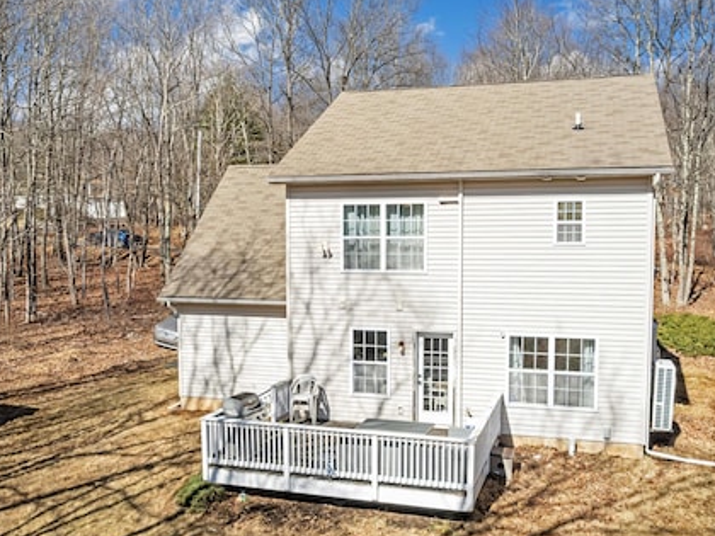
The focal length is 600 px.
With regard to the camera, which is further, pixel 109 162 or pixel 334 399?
pixel 109 162

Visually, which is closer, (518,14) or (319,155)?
(319,155)

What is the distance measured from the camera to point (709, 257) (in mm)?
34857

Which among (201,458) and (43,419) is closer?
(201,458)

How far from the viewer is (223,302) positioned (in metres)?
13.0

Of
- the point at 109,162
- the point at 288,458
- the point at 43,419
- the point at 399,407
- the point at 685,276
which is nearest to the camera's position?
the point at 288,458

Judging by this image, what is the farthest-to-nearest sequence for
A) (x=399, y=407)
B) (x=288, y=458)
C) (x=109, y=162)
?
1. (x=109, y=162)
2. (x=399, y=407)
3. (x=288, y=458)

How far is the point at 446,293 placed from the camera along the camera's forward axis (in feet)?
36.8

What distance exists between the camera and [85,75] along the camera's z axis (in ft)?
89.8

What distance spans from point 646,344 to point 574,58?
82.5ft

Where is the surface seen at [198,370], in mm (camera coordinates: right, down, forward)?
(-3597, 2327, 13619)

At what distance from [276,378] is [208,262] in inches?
129

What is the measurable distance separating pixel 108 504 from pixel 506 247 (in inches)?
319

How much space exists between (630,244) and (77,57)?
25456 mm

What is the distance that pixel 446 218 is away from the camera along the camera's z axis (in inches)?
440

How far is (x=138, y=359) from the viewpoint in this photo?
1916 cm

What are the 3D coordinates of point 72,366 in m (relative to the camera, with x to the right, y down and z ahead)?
(-8.68, 3.03, 18.48)

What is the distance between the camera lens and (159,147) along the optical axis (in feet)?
96.3

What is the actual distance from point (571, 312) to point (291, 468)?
5507 millimetres

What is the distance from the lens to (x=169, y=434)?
490 inches

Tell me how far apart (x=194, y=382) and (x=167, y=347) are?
7.11 meters

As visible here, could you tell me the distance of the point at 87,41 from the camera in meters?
27.8

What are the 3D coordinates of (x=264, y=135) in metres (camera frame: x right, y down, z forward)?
(-5.45, -7.83, 35.99)
